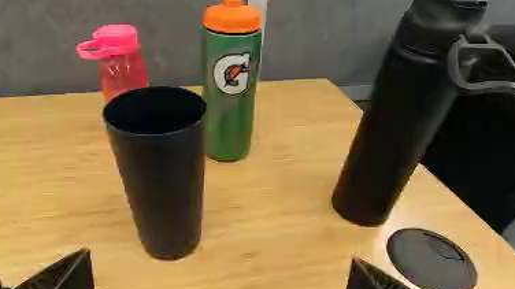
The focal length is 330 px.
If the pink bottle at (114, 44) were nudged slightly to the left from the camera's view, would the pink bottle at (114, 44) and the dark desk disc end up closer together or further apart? further apart
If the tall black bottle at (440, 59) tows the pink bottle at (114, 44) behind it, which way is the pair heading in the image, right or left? right
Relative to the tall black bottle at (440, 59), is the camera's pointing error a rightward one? no
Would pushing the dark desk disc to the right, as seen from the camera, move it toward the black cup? no
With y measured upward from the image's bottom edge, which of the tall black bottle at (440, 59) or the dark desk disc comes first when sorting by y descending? the tall black bottle
